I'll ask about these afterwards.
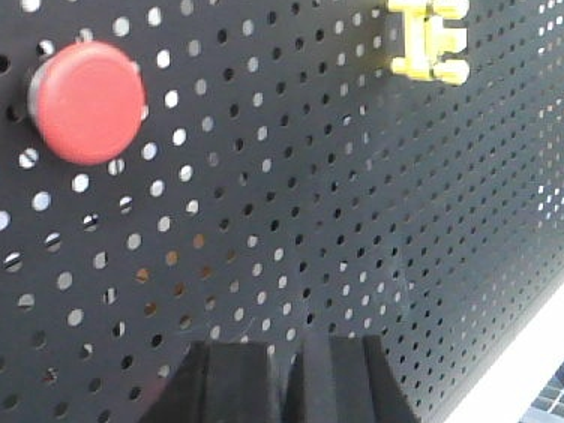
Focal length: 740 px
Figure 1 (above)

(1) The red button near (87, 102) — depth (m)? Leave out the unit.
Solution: 0.231
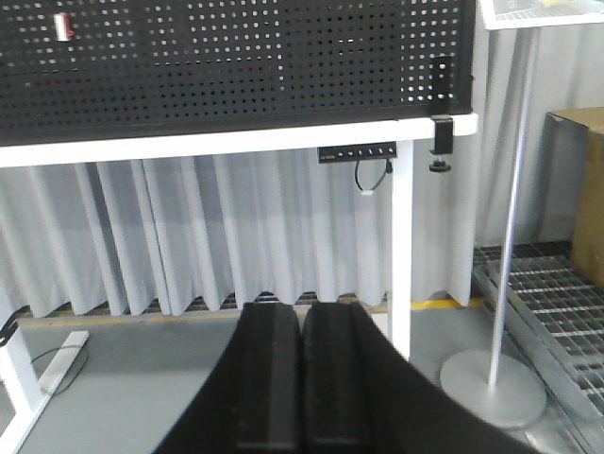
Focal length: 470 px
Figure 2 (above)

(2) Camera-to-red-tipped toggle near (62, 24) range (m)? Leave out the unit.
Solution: 0.695
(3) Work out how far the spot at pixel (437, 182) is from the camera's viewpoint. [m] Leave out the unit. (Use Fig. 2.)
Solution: 1.582
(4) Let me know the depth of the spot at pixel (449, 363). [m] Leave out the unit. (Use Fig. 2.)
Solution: 1.409
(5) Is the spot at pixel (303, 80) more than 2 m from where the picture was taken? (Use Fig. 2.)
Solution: no
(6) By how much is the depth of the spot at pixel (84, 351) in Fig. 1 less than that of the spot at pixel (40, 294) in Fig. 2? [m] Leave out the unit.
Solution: 1.484
